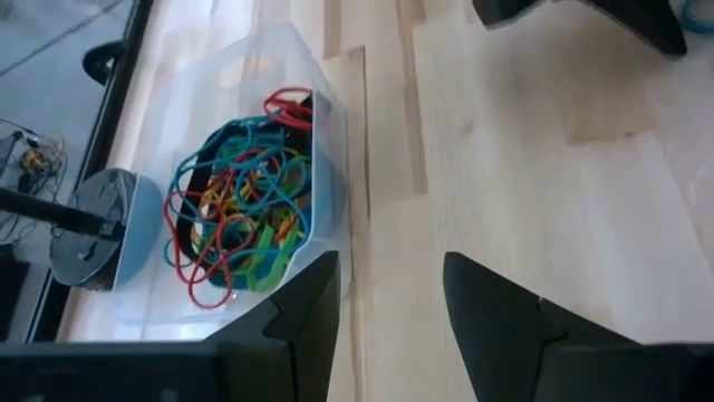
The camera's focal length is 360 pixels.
Can you tell me whether pixel 422,317 or pixel 264,24 is closer to the camera? Pixel 422,317.
How far are pixel 66,173 and pixel 71,309 from each other, in centimetres? Roughly 257.6 centimeters.
Tell me which of pixel 283,226 and pixel 482,267 sits nearer to the lens. Pixel 482,267.
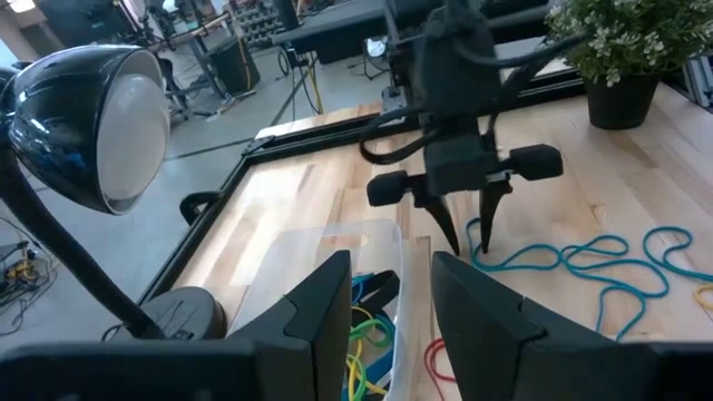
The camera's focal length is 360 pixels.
Can you tell me whether pixel 506,247 or pixel 206,33 is closer to the camera? Pixel 506,247.
How far are pixel 593,46 and pixel 216,158 from each other, in centimetres? Roughly 315.6 centimeters.
Tell me which of pixel 606,290 and pixel 216,158 sits nearer to the lens. Pixel 606,290.
